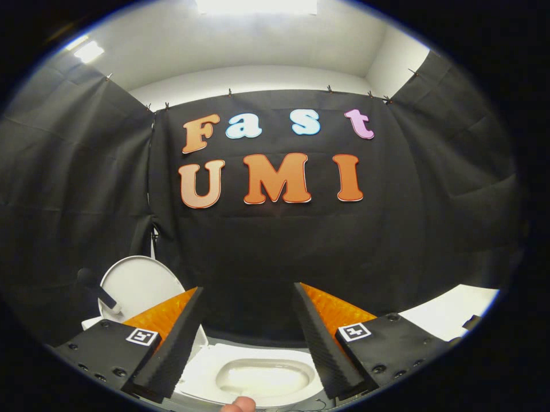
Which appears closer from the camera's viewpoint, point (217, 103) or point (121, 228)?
point (121, 228)

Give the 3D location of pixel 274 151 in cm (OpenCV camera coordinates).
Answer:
(0.2, -38.0, 110.8)

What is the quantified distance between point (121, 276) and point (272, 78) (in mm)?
1969

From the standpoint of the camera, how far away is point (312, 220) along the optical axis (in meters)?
1.059

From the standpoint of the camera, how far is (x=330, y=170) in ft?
3.609

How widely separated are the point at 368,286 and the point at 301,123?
4.290 feet

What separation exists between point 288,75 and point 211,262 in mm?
1991

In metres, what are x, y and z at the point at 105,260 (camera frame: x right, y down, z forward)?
(-0.948, 0.348, 0.691)

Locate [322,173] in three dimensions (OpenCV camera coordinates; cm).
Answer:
(28.8, -22.3, 109.5)

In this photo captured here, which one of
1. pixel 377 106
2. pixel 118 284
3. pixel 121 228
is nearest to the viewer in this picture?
pixel 118 284

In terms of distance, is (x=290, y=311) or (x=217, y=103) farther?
(x=217, y=103)

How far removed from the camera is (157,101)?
140.1 cm

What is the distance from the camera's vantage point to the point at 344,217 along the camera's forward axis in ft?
3.501

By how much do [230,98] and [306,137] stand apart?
2.431 feet

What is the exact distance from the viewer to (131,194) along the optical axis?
39.80 inches

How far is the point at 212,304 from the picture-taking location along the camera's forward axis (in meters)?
1.072

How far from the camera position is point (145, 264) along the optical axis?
45.3 cm

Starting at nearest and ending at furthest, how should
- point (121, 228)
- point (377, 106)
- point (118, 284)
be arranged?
point (118, 284) → point (121, 228) → point (377, 106)

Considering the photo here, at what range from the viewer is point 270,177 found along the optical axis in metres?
1.072

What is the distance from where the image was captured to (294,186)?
106.4 cm

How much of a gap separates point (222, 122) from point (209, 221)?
811 millimetres

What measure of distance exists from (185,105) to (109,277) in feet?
5.327

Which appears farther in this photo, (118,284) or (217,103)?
(217,103)
